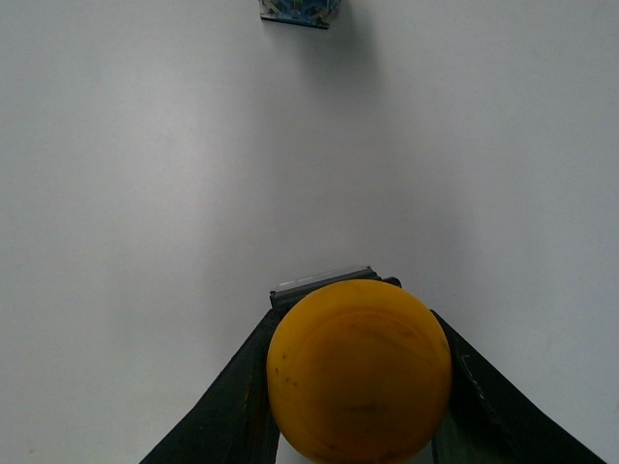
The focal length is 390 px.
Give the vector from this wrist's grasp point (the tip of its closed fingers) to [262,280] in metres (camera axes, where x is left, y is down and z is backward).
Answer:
(0.027, -0.004, -0.059)

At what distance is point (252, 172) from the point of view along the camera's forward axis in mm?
164

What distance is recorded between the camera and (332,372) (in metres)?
0.075

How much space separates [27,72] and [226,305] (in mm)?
127

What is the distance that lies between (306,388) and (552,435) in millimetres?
42

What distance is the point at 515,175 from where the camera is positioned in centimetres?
18.0

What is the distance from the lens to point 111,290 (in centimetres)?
15.2

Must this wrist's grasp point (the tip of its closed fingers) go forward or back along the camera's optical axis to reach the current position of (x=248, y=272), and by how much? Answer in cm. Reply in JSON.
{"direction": "forward", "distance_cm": 5.9}

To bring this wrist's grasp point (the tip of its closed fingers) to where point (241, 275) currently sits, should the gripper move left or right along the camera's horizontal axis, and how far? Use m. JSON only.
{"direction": "left", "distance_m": 0.036}

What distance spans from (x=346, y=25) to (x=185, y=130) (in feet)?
0.294

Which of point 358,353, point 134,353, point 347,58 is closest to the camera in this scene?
point 358,353

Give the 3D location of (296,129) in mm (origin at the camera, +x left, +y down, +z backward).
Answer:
(6, -47, -169)

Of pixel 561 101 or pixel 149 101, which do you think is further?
pixel 561 101

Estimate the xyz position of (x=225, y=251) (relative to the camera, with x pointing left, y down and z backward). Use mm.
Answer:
(35, 6, -159)

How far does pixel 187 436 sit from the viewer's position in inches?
2.37

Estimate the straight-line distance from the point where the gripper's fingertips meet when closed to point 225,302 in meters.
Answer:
0.071

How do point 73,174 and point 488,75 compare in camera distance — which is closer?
point 73,174

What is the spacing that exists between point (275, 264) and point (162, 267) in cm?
4.6

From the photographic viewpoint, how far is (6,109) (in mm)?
155

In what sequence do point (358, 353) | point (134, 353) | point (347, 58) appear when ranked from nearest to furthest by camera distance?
point (358, 353) → point (134, 353) → point (347, 58)

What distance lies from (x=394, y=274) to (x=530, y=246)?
0.223 ft

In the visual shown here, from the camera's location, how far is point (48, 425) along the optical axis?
0.144 m

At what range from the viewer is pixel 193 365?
153mm

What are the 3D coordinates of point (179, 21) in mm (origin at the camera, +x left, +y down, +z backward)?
(57, -95, -168)

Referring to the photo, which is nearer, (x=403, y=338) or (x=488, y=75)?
(x=403, y=338)

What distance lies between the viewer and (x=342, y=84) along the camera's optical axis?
0.572 feet
